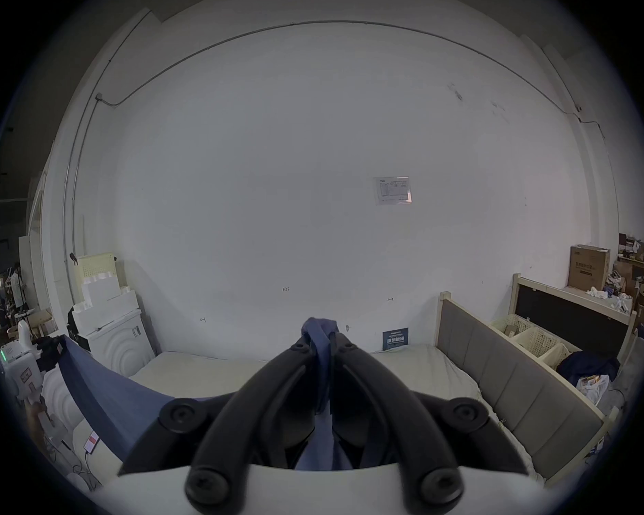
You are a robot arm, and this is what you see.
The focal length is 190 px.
pixel (x=455, y=299) depth from viewpoint: 108.8 centimetres
pixel (x=409, y=299) distance from pixel (x=329, y=252): 56.9 centimetres
pixel (x=234, y=196) observed depth: 105.2 centimetres
